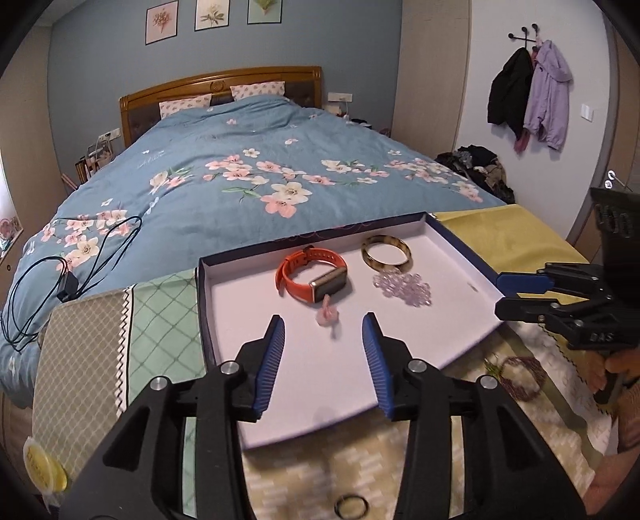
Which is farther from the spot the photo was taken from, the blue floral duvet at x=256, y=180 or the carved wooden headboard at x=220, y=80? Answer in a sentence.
The carved wooden headboard is the more distant one.
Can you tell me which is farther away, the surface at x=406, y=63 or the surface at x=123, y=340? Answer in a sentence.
That would be the surface at x=406, y=63.
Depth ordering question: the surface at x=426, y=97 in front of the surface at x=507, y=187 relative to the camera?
No
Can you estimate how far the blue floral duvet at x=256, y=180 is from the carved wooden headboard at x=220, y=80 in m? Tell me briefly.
Roughly 1.7 m in a straight line.
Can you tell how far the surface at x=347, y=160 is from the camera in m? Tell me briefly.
Maybe 0.9 m.
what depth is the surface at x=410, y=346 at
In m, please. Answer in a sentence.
It's 0.2 m away.
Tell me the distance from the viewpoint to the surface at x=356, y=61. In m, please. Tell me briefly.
About 1.8 m from the camera.
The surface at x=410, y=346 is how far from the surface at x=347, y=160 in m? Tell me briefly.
Best guess: 0.8 m.
